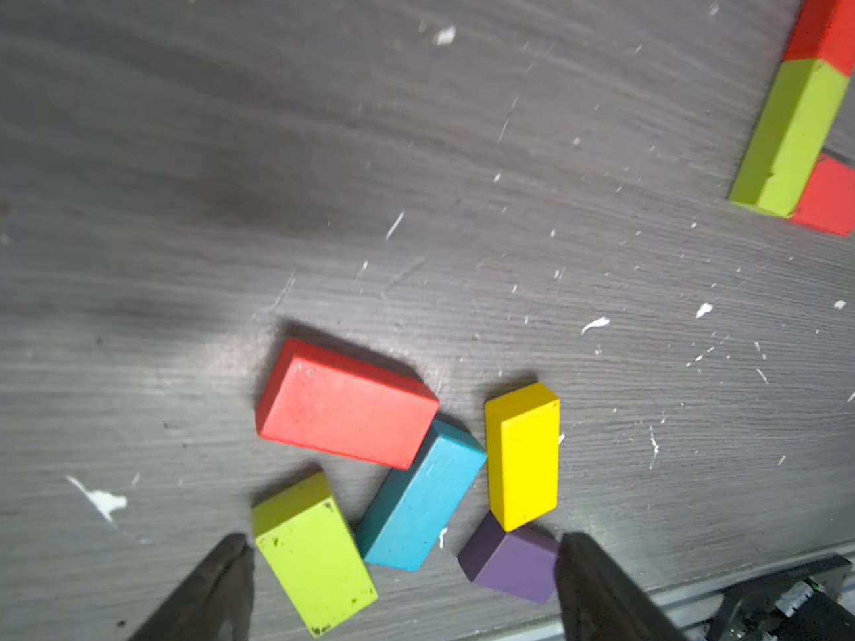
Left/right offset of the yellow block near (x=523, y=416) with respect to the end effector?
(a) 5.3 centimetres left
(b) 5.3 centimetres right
(b)
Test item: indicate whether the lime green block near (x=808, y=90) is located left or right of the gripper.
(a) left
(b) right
(b)
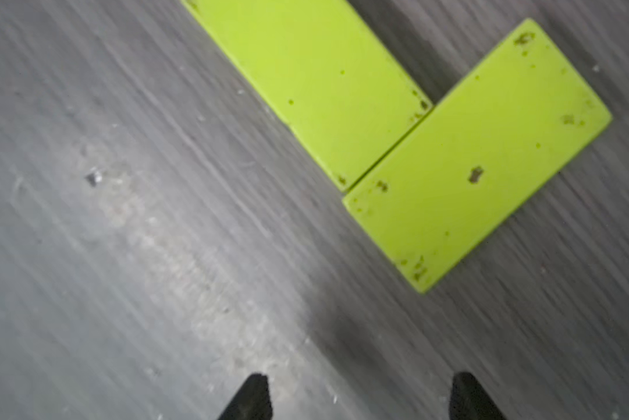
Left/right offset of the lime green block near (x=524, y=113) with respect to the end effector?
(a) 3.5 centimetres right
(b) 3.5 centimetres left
(a)
